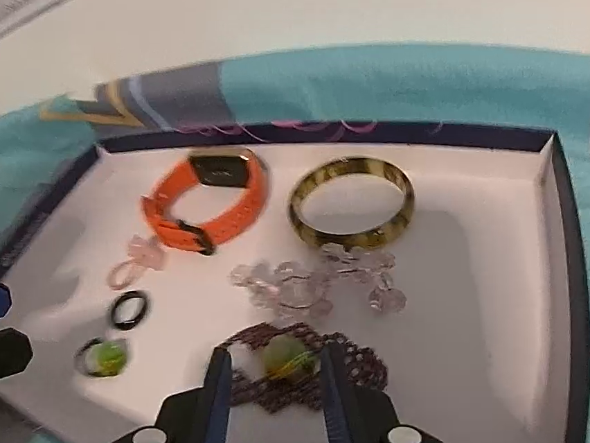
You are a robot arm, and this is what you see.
the orange watch at (x=230, y=168)_width: 67 millimetres
